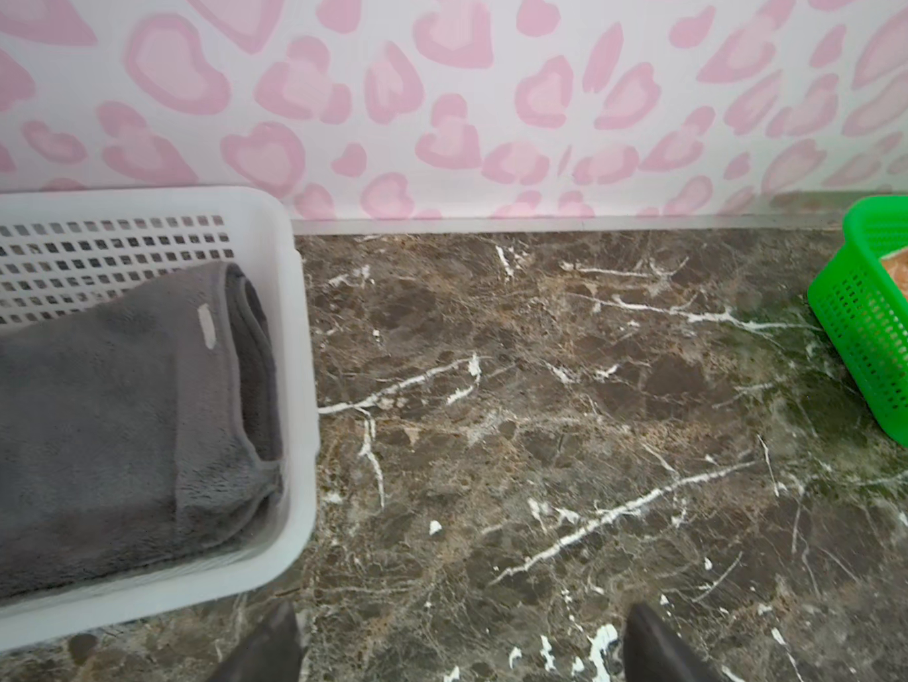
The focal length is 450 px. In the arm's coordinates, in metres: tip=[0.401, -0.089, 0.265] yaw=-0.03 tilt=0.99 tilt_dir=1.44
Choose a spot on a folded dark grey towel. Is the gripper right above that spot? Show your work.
Folded dark grey towel: pixel (44, 426)
Going straight down, the gripper lands at: (396, 640)
Gap right in the picture ≈ -0.254 m
Gap up in the picture ≈ 0.123 m
Picture right, in the arm's axes = (cos(yaw), sin(yaw)) = (cos(-0.03), sin(-0.03)) = (1.000, -0.030)
Picture up, in the arm's axes = (-sin(yaw), cos(yaw)) = (0.030, 1.000)
Move = gap right × picture right + gap up × picture up = -0.254 × (1.000, -0.030) + 0.123 × (0.030, 1.000) = (-0.250, 0.131) m
Target = tip + move = (0.401, -0.089) + (-0.250, 0.131) = (0.151, 0.042) m
Length of the move = √((-0.250)² + 0.131²) = 0.282 m
Lined up (within 0.02 m)? 0.282 ≥ 0.02, so no
